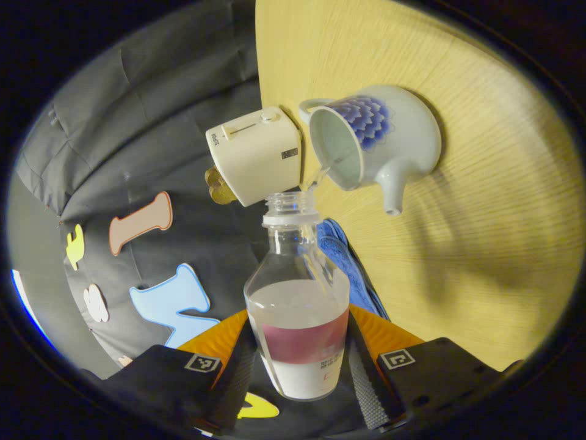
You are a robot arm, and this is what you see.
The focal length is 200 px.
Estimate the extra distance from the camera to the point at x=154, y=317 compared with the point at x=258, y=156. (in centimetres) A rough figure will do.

12 centimetres.

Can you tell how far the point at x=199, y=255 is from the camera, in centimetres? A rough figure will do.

48 centimetres.

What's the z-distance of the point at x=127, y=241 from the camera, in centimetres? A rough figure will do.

49 centimetres.

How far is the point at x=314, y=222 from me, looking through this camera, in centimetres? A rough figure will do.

11 centimetres.

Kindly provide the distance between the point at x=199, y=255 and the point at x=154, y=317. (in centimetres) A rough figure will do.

32 centimetres.

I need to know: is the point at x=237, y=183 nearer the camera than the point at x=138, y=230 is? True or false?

True.

